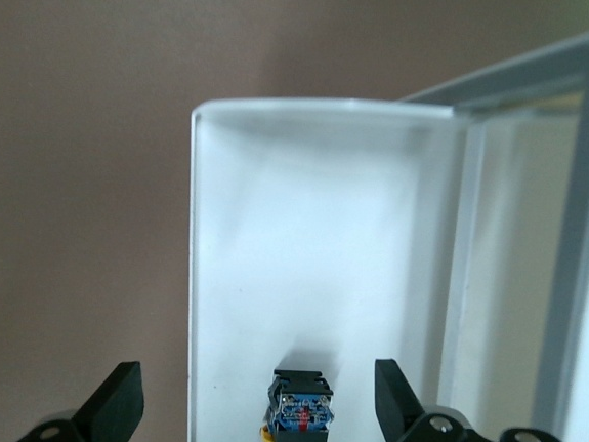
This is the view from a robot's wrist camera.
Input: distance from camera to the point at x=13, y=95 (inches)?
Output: 13.0 inches
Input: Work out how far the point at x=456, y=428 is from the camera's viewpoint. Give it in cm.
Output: 10.2 centimeters
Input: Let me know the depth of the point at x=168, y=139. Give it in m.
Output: 0.361 meters
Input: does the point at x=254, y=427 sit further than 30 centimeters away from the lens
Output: no
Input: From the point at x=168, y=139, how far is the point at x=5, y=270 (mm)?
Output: 189 millimeters
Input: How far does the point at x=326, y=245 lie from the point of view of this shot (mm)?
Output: 249 millimeters
